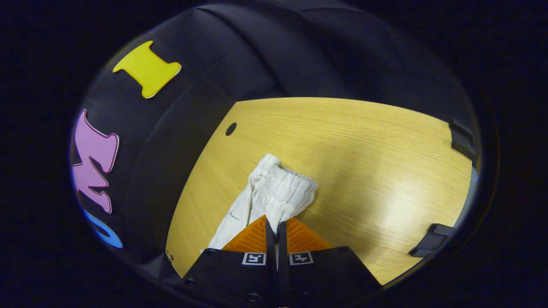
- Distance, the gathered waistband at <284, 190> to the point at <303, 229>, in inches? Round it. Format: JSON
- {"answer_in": 2}
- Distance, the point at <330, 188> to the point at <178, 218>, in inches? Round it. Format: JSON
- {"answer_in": 23}
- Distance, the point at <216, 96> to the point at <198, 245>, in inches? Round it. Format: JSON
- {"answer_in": 23}
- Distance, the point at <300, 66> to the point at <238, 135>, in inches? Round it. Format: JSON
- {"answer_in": 16}
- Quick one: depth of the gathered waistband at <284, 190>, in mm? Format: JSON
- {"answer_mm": 134}
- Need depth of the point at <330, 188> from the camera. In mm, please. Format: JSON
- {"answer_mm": 169}
